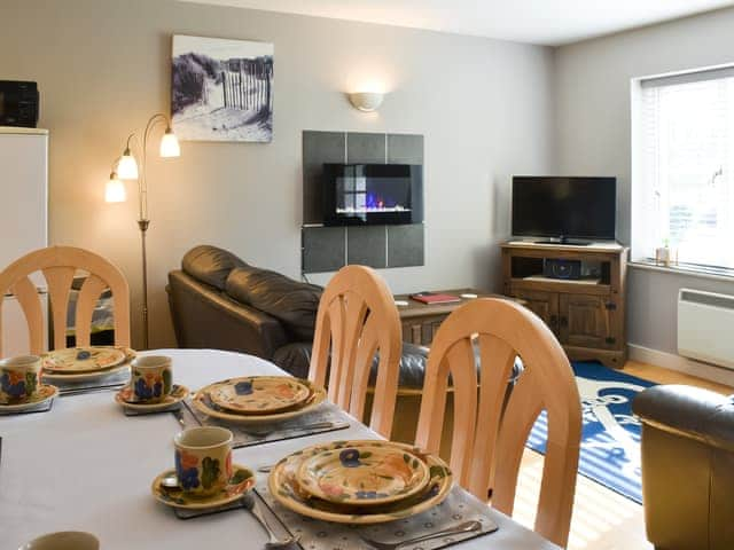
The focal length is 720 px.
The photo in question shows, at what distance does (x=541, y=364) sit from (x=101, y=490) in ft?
2.30

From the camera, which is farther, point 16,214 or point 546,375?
point 16,214

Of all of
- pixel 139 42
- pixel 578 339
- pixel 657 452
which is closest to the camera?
pixel 657 452

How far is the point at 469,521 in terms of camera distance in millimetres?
990

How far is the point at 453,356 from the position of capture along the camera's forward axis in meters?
1.37

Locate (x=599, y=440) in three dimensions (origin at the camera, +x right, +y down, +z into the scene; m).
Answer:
(1.17, 0.84, 3.64)

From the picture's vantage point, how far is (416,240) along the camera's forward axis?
542 centimetres

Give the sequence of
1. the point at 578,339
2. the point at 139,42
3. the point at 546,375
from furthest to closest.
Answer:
1. the point at 578,339
2. the point at 139,42
3. the point at 546,375

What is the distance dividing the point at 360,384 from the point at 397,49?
395 cm

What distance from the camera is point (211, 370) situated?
5.96ft

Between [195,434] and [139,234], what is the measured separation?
357 centimetres

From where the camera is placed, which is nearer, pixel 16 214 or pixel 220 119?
pixel 16 214

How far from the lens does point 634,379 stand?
484 cm

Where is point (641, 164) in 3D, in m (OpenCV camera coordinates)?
(2.06, -0.83, 5.41)

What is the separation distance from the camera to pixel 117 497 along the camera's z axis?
108 centimetres

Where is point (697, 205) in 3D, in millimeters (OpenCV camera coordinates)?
(2340, -491, 5098)

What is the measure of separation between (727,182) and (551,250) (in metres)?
1.25

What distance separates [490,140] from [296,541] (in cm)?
509

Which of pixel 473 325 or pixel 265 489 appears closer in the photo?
pixel 265 489

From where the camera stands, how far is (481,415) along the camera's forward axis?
4.17 feet

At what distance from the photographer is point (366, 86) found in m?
5.10

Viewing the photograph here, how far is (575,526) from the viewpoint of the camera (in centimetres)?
277

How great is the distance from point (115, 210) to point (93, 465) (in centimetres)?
341
